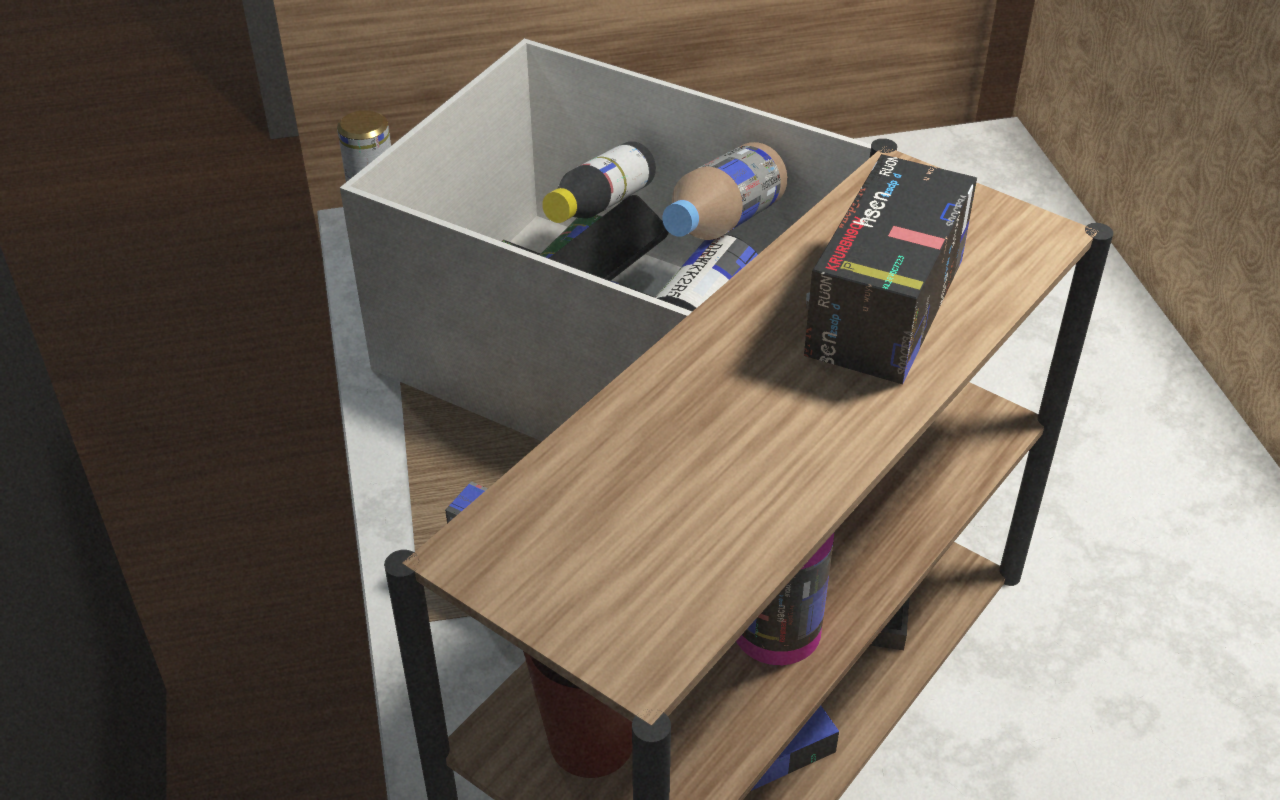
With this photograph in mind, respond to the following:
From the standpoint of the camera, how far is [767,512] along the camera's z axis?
84.6 centimetres

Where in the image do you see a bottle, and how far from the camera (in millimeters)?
[601,183], 1415 millimeters

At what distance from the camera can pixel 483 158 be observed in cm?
152.3

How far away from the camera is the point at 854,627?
1.01 metres

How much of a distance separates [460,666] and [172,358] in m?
1.69

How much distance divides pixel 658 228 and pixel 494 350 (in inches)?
8.15

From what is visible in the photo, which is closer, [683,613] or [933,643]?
[683,613]

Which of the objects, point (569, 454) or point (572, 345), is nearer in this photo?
point (569, 454)

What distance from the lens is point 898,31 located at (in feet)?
6.12

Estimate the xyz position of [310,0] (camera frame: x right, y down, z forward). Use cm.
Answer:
(-36.7, -44.5, 166.3)

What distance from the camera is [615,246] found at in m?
1.45

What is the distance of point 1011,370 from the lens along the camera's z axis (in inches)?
58.47

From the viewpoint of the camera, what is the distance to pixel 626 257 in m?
1.44

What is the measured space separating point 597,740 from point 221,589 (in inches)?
62.19

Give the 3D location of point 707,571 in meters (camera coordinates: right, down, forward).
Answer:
(0.037, 0.094, 0.815)

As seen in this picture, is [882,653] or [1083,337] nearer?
[1083,337]

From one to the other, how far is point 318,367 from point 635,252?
1.41m

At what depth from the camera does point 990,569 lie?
128.8cm
